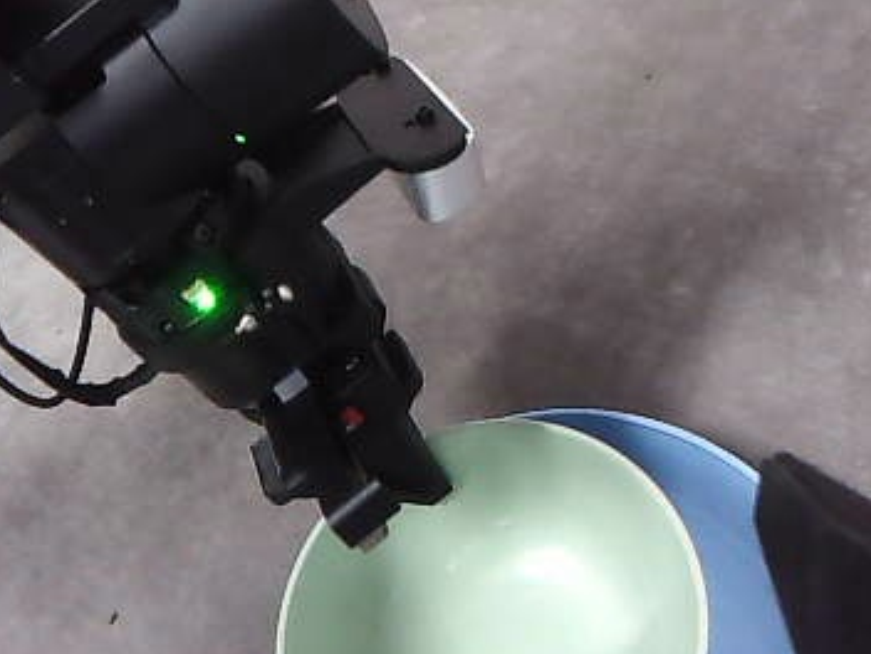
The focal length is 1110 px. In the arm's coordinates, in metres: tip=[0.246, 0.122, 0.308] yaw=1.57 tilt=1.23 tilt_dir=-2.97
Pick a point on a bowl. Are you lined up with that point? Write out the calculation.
Bowl: pixel (501, 650)
Spot straight below the gripper: below the picture
Error right in the picture ≈ -0.062 m
Error up in the picture ≈ 0.109 m
Picture right, in the arm's axes = (cos(yaw), sin(yaw)) = (cos(1.57), sin(1.57)) = (0.001, 1.000)
Picture up, in the arm's axes = (-sin(yaw), cos(yaw)) = (-1.000, 0.001)
Move = error right × picture right + error up × picture up = -0.062 × (0.001, 1.000) + 0.109 × (-1.000, 0.001) = (-0.109, -0.062) m
Goal = tip + move = (0.246, 0.122) + (-0.109, -0.062) = (0.137, 0.060) m
Distance to move = √((-0.109)² + (-0.062)²) = 0.125 m
Lined up (within 0.02 m)? 0.125 ≥ 0.02, so no
